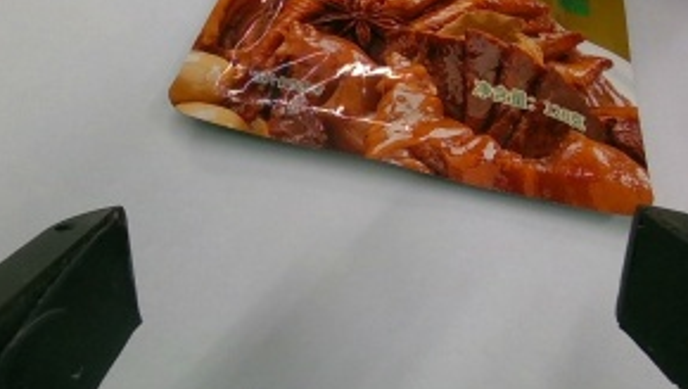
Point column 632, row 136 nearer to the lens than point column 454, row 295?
No.

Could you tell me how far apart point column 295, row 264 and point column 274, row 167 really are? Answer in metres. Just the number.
0.035

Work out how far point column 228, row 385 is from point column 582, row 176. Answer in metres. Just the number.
0.132

